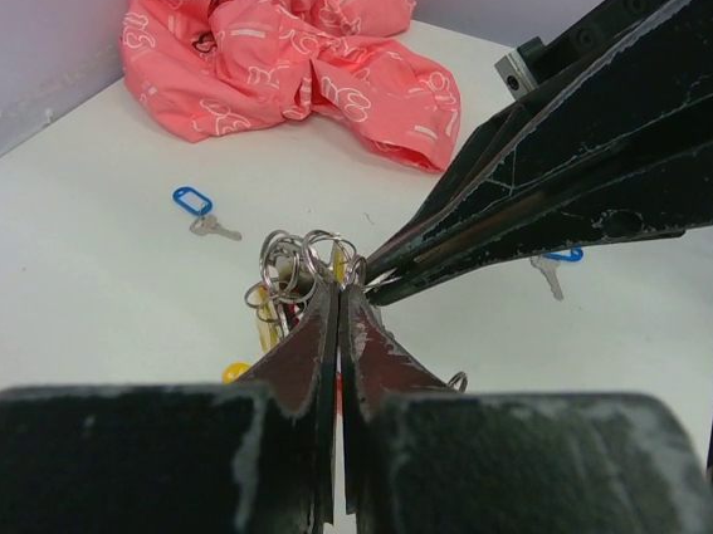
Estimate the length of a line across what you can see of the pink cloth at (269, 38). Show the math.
Real size ≈ 34.7 cm
Opposite edges: (124, 21), (421, 57)
Size in the image = sqrt((421 - 124)^2 + (57 - 21)^2) = 299 px
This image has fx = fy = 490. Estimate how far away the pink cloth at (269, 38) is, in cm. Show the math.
Distance from the camera = focal length * real size / size in the image = 490 * 34.7 / 299 = 56.9 cm
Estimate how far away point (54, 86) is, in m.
0.584
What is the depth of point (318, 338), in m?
0.100
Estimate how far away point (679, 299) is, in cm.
41.3
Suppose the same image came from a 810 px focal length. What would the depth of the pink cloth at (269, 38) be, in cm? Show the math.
Distance from the camera = focal length * real size / size in the image = 810 * 34.7 / 299 = 94.0 cm
